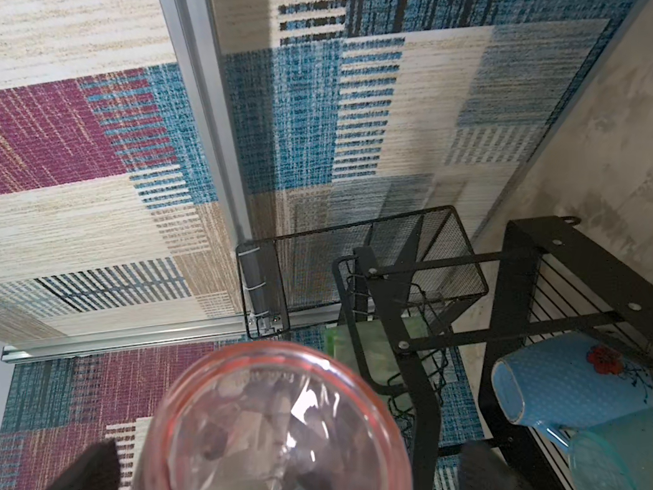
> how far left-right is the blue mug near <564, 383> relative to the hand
23.8cm to the right
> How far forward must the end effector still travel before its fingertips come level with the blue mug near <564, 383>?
About 20.6cm
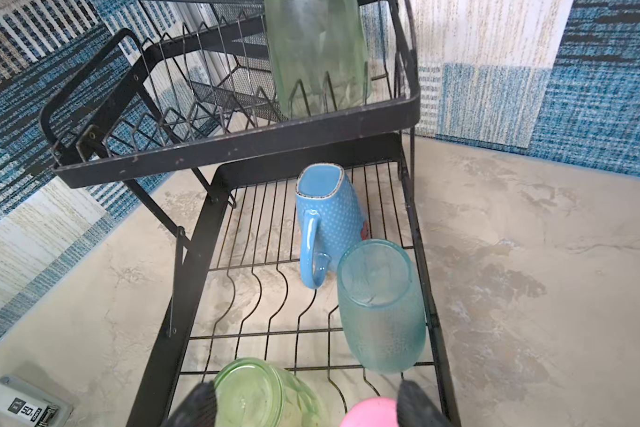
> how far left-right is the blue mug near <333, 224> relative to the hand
2.7cm to the right
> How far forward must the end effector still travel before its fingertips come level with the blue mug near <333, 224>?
About 23.7cm
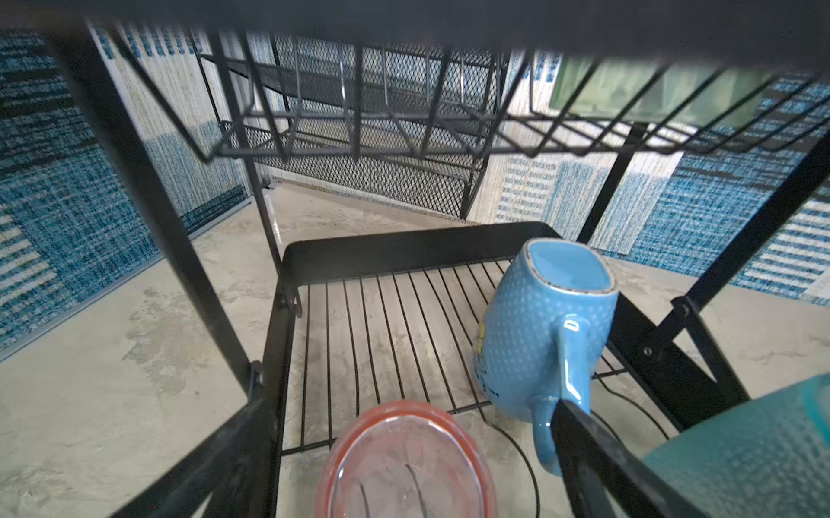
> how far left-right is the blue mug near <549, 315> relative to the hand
7.8cm to the right
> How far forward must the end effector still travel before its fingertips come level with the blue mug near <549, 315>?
About 7.3cm
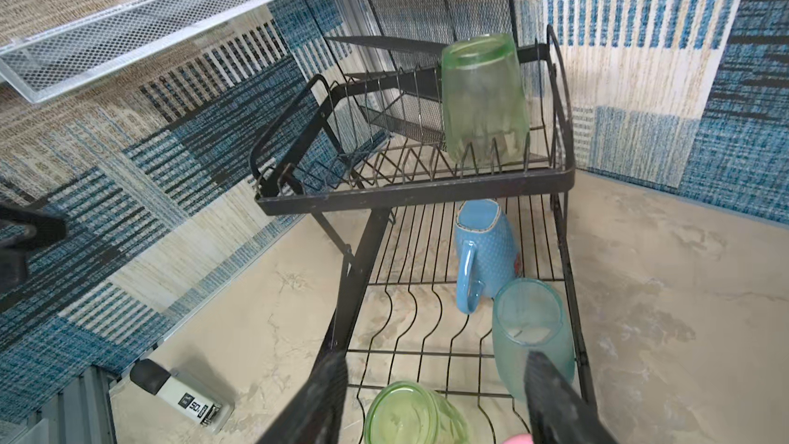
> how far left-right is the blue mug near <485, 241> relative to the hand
5.3cm to the right
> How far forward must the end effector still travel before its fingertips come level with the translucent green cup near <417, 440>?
About 8.0cm
